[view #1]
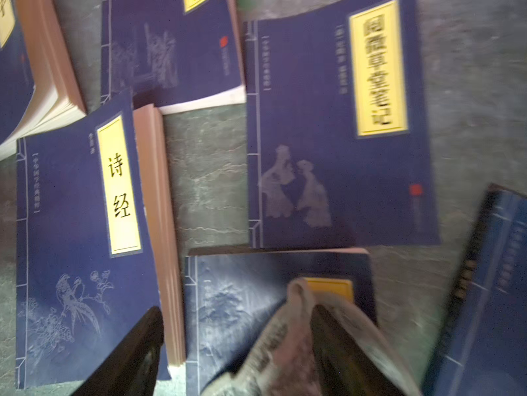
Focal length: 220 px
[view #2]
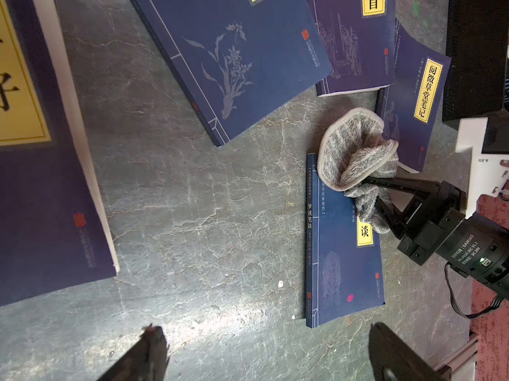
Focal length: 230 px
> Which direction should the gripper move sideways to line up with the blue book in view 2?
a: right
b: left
a
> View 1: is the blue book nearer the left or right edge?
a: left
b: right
a
